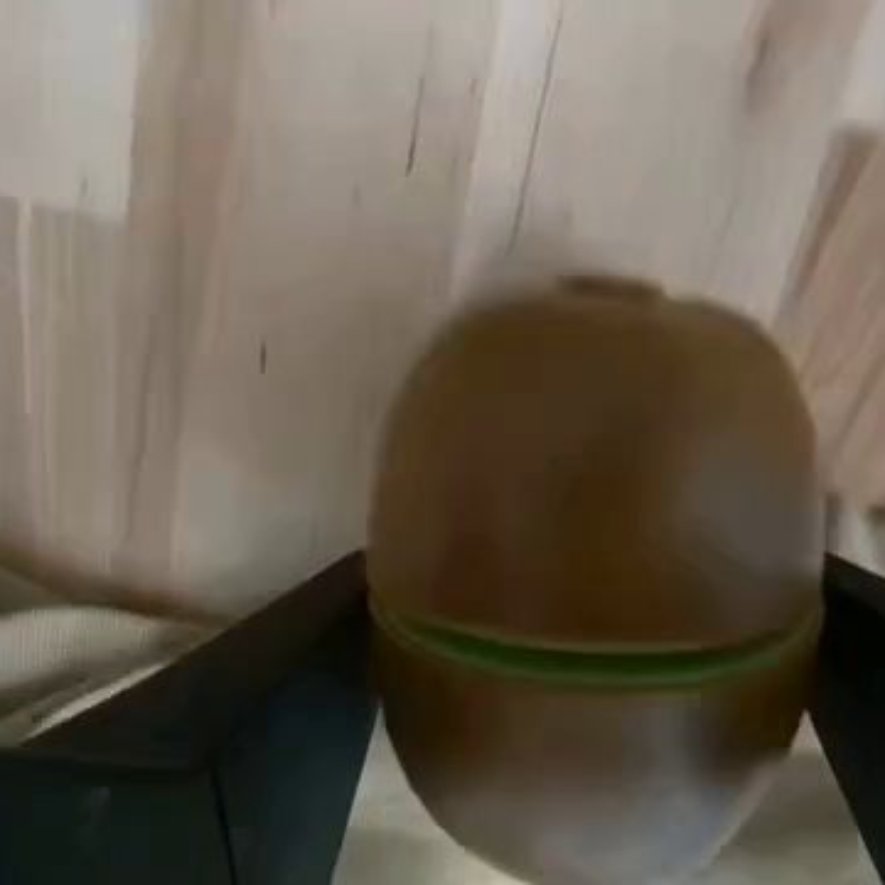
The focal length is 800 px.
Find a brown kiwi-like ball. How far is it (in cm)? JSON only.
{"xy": [593, 492], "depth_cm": 7.3}
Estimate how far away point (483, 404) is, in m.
0.078
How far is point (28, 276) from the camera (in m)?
0.108
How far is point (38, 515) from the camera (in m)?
0.119
